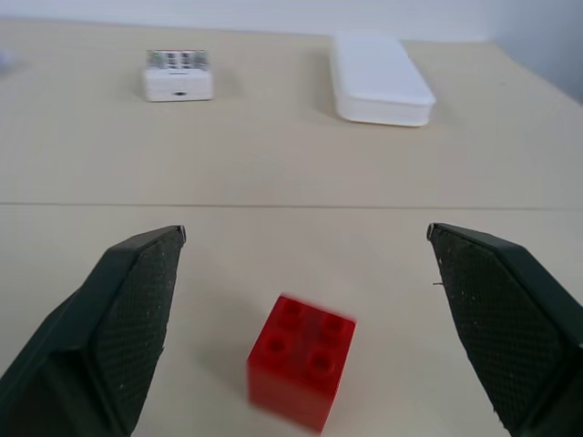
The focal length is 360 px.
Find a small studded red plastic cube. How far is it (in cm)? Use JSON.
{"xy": [300, 372], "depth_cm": 12.4}
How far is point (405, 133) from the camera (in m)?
0.331
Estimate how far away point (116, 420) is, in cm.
6.3
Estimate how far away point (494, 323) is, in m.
0.072
